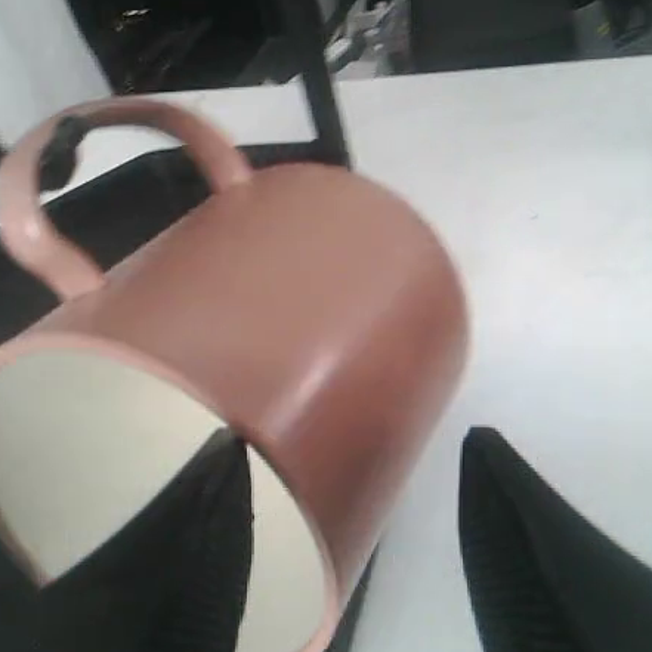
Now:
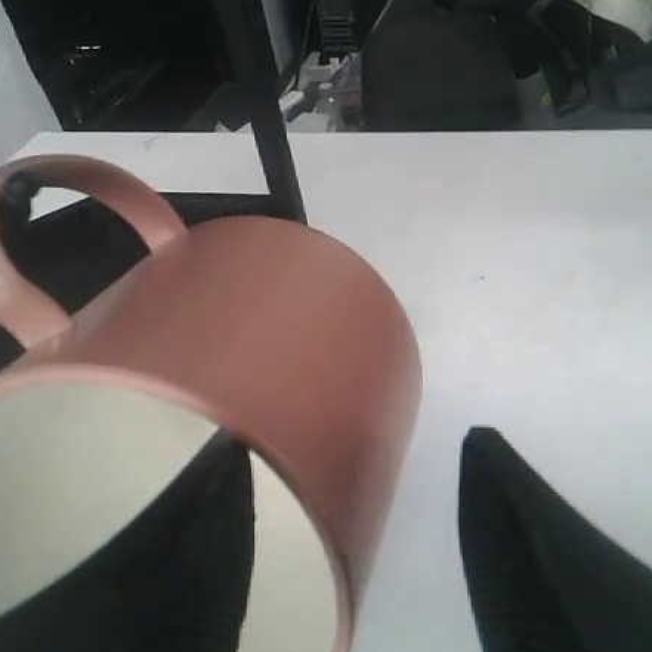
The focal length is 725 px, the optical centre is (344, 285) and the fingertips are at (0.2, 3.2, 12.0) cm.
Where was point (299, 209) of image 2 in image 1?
[347, 154]
